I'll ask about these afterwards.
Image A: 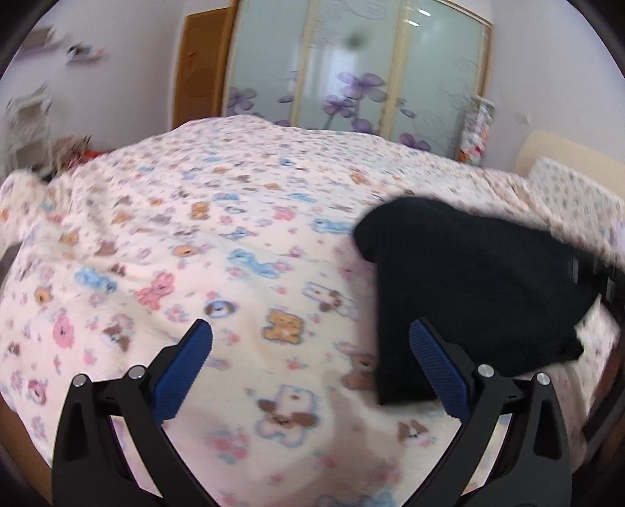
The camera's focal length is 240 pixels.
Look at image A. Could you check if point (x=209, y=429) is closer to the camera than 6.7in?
Yes
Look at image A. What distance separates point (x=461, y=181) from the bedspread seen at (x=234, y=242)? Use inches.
Measured in 3D, the distance from point (x=461, y=181) to the bedspread seen at (x=234, y=242) is 38.2in.
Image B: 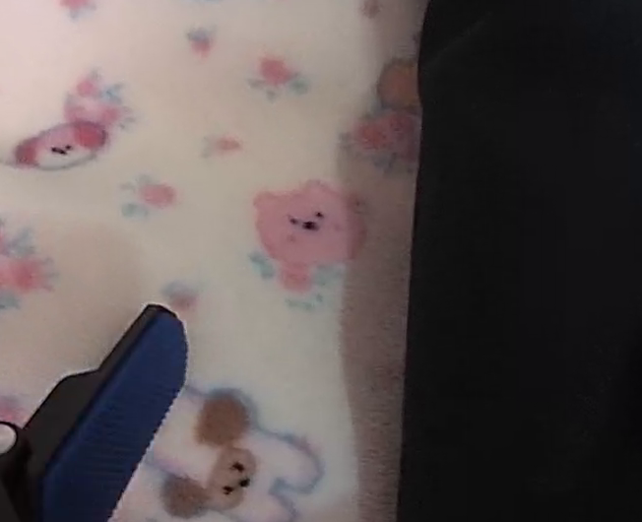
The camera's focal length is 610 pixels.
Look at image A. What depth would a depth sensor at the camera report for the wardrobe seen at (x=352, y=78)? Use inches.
Seen from the camera, the wardrobe seen at (x=352, y=78) lies at a depth of 66.8in.
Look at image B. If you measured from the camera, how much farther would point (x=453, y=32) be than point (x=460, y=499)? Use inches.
From the viewpoint, point (x=453, y=32) is farther than point (x=460, y=499) by approximately 0.9in.
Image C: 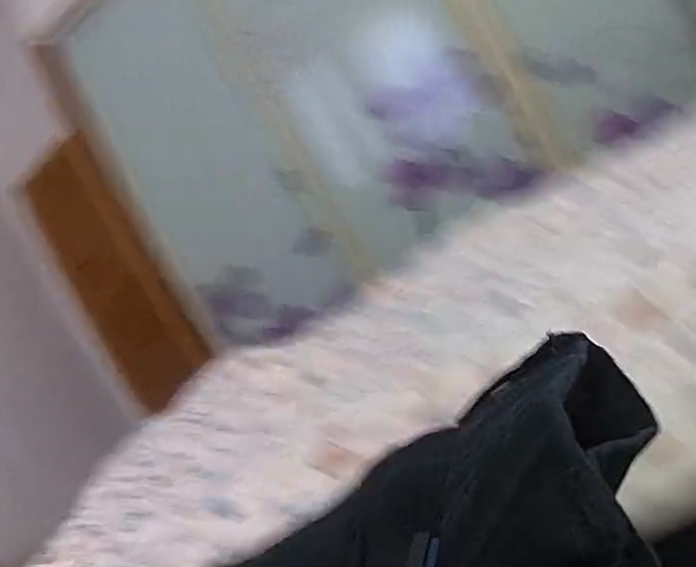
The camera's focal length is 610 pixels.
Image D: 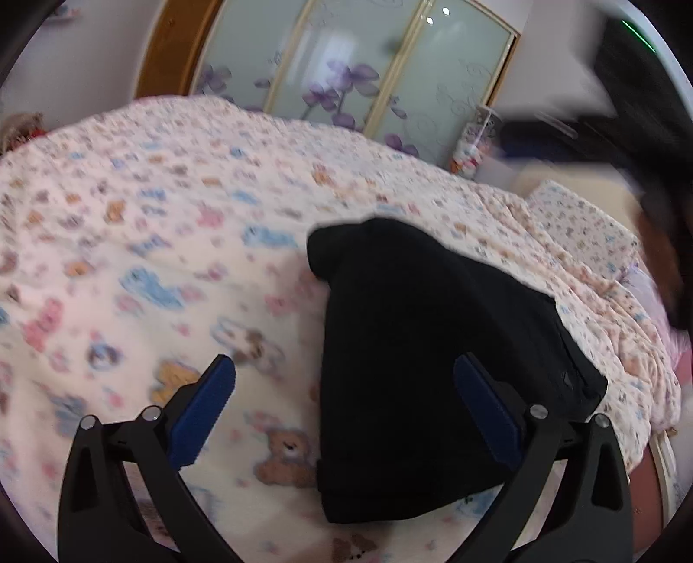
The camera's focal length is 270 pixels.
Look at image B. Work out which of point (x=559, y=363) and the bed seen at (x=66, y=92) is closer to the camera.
The nearer to the camera, of point (x=559, y=363) and the bed seen at (x=66, y=92), is point (x=559, y=363).
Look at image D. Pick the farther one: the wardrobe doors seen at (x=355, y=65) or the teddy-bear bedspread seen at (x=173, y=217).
Of the wardrobe doors seen at (x=355, y=65) and the teddy-bear bedspread seen at (x=173, y=217), the one farther from the camera is the wardrobe doors.
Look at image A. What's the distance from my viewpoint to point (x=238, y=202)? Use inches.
The image puts point (x=238, y=202) at a depth of 13.3in.
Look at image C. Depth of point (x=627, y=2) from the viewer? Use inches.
The depth at point (x=627, y=2) is 74.7in.
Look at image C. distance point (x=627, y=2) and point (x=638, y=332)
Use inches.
Measured in 3D, the distance from point (x=627, y=2) to point (x=638, y=332) is 77.9in.
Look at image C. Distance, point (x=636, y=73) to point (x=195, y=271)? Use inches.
The actual distance between point (x=636, y=73) and point (x=195, y=271) is close to 74.9in.
